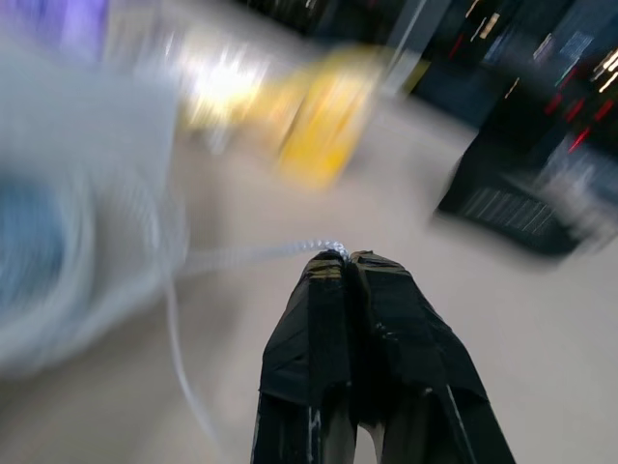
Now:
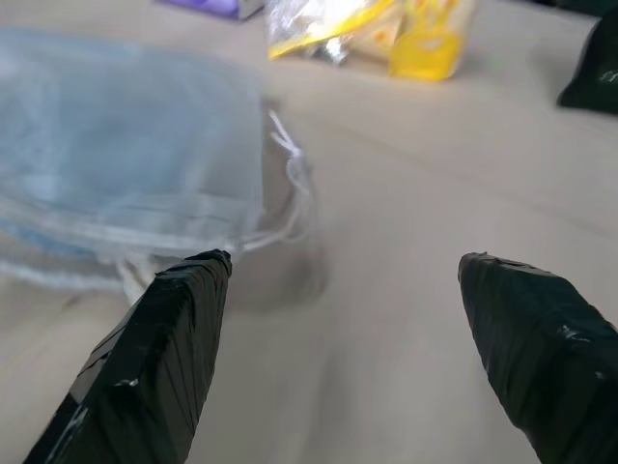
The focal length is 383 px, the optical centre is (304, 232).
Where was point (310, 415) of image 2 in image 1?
out of view
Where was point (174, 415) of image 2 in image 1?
on the gripper
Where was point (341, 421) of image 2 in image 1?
out of view
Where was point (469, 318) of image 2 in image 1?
on the gripper
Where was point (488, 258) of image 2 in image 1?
on the gripper
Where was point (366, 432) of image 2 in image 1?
out of view
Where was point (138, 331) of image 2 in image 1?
on the gripper
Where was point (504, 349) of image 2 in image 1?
on the gripper
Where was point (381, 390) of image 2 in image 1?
out of view
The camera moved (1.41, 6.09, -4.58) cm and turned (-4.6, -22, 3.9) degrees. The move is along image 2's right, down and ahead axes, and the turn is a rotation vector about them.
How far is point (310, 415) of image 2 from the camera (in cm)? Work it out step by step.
Same point in image 1: out of view, so can't triangulate
Depth by eye ~ 14.1 cm
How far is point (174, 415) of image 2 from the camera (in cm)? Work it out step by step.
Same point in image 1: it moves with the camera, so can't triangulate
Depth by eye ~ 6.3 cm
